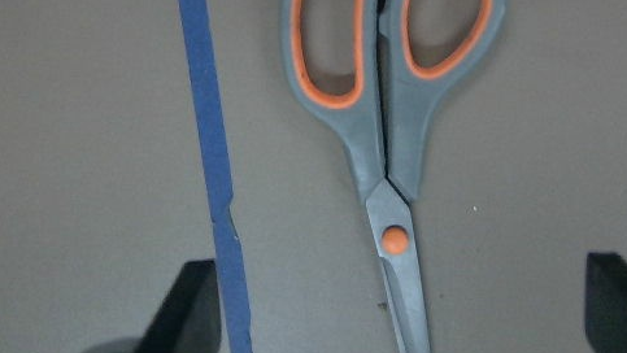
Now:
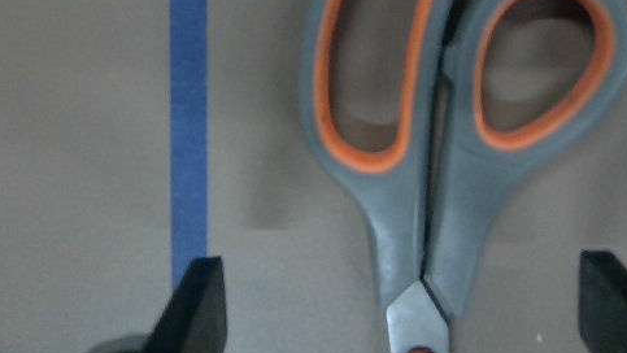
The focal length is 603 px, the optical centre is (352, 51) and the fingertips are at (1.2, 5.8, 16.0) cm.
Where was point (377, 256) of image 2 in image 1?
[353, 166]
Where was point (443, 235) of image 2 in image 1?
[396, 144]
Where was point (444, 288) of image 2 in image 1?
[403, 181]
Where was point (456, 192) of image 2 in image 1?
[401, 113]
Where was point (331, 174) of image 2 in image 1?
[313, 114]
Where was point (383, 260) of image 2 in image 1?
[357, 167]
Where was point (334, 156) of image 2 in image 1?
[313, 101]
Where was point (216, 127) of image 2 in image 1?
[226, 93]
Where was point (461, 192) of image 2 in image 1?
[404, 112]
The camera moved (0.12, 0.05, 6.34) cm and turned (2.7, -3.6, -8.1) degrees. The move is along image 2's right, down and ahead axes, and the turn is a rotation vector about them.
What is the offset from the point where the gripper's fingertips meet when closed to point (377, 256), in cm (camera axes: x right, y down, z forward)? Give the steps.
In image 1: (353, 166)
Lens distortion: small
Corrected for the turn = (353, 166) rotated by (-2.7, 3.6, 8.1) degrees = (373, 197)
Shift in y = 197 - 256 = -59 px
Pixels from centre = 197 - 51 = 146 px
Depth = (focal length · move down - pixels from centre · move ahead) / shift = (603 · 0.05 - 146 · 6.34) / (-59) = (30.15 - 925.64) / (-59) = -895.49 / (-59) = 15.2 cm
Right of the camera = (x - centre x) · depth / focal length = (377 - 352) · 15.2 / 603 = 0.6 cm
Down from the camera = (y - centre y) · depth / focal length = (256 - 51) · 15.2 / 603 = 5.2 cm
Offset = (right, down, depth) - fingertips = (0.6, 5.2, 15.2) - (1.2, 5.8, 16.0) = (-0.6, -0.6, -0.8) cm
Between the fingers? yes
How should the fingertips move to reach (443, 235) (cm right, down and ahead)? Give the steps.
In image 1: (396, 144)
Lens distortion: small
Corrected for the turn = (396, 144) rotated by (-2.7, 3.6, 8.1) degrees = (419, 182)
Shift in y = 182 - 235 = -53 px
Pixels from centre = 182 - 51 = 131 px
Depth = (focal length · move down - pixels from centre · move ahead) / shift = (603 · 0.05 - 131 · 6.34) / (-53) = (30.15 - 830.54) / (-53) = -800.39 / (-53) = 15.1 cm
Right of the camera = (x - centre x) · depth / focal length = (443 - 352) · 15.1 / 603 = 2.3 cm
Down from the camera = (y - centre y) · depth / focal length = (235 - 51) · 15.1 / 603 = 4.6 cm
Offset = (right, down, depth) - fingertips = (2.3, 4.6, 15.1) - (1.2, 5.8, 16.0) = (1.1, -1.2, -0.9) cm
Between the fingers? maybe
